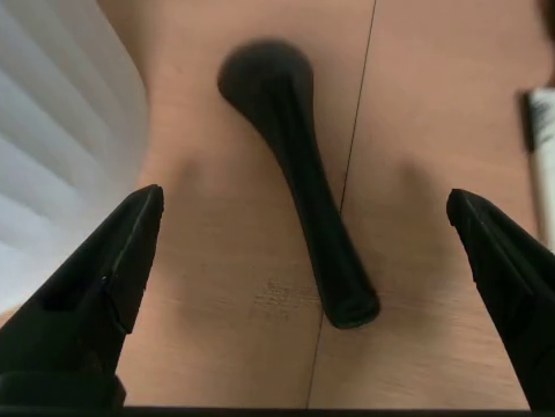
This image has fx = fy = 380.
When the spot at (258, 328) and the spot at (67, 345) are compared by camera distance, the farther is the spot at (258, 328).
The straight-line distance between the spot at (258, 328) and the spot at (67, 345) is 12.5 centimetres.
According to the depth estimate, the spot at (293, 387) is 17.7 centimetres from the camera.
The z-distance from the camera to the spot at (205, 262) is 19.3 centimetres.
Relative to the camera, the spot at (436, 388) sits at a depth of 17.5 centimetres.
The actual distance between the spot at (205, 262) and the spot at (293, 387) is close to 7.4 centimetres.
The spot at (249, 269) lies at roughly 19.1 centimetres from the camera.
